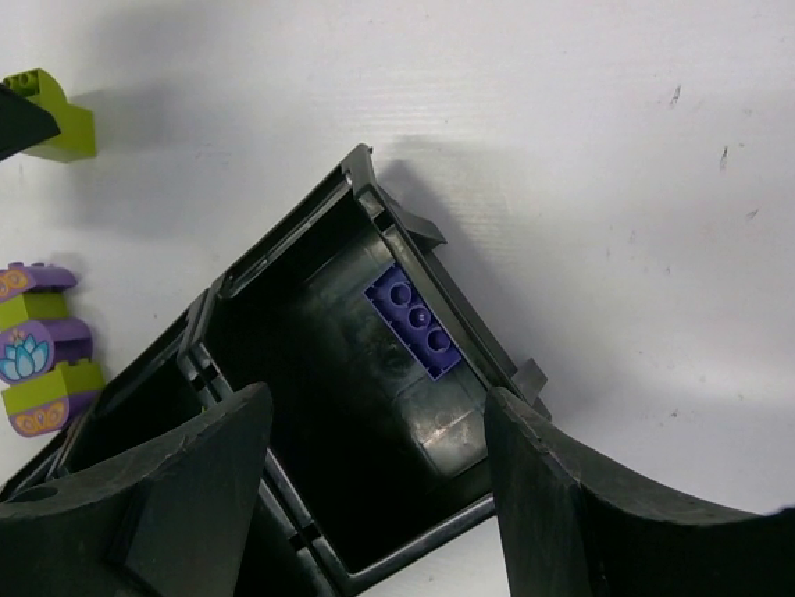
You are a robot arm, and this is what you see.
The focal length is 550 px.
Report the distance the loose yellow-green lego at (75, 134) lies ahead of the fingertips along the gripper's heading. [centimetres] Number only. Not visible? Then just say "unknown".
24.9
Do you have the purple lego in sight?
yes
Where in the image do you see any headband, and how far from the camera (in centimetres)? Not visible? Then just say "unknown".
unknown
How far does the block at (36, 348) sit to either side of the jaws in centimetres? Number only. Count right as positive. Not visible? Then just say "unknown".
-23.8
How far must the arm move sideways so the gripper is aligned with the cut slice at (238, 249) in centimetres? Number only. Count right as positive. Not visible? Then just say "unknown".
unknown
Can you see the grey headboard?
no
